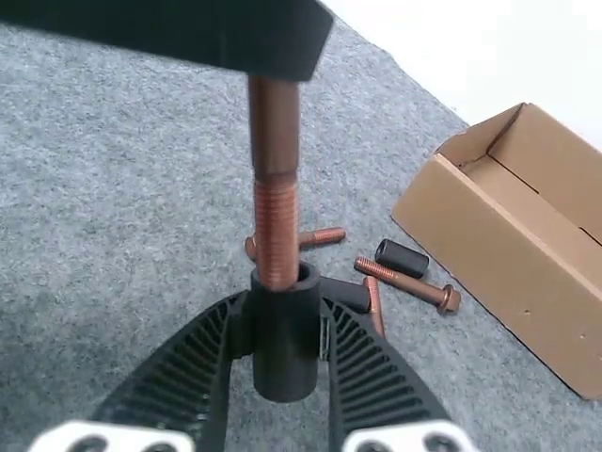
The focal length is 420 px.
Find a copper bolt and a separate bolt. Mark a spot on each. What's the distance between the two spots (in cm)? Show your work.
Copper bolt: pixel (446, 298), depth: about 28.9 cm
Separate bolt: pixel (318, 237), depth: about 29.0 cm
Offset in the image plane: about 9.6 cm
Depth offset = 29.0 - 28.9 = 0.1 cm
Total distance = sqrt(offset in the image plane^2 + depth offset^2) = sqrt(9.6^2 + 0.1^2) = 9.6 cm
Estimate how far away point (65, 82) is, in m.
0.314
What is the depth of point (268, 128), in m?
0.091
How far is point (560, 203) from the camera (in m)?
0.418
